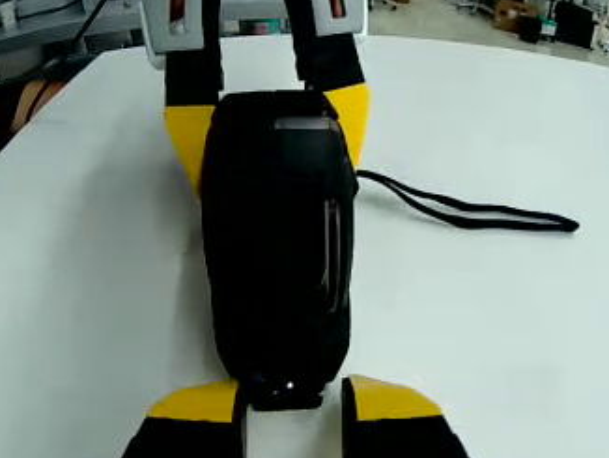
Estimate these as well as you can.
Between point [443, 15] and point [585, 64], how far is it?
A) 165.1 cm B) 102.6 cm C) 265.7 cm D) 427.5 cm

D

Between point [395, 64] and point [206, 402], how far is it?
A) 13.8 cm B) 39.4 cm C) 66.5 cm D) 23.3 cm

B

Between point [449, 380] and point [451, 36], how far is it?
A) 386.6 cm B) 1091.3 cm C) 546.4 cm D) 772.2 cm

A

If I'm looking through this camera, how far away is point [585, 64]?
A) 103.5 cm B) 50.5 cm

B

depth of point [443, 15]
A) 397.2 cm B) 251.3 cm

A

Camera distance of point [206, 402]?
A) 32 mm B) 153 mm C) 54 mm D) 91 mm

D

